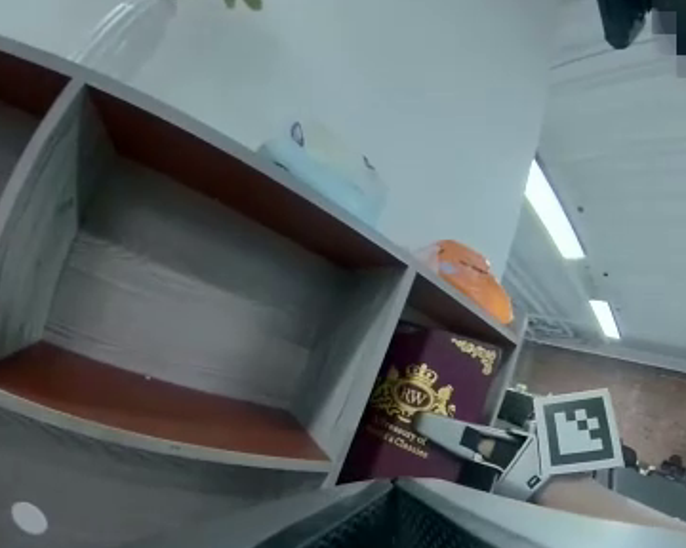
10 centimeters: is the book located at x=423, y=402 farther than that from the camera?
yes
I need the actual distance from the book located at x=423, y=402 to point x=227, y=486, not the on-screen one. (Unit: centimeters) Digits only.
28.2
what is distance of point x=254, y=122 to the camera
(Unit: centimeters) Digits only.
34.3
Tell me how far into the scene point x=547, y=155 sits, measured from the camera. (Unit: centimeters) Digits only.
174.3
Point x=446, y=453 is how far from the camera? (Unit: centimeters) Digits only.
23.9
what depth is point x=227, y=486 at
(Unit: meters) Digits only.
0.307
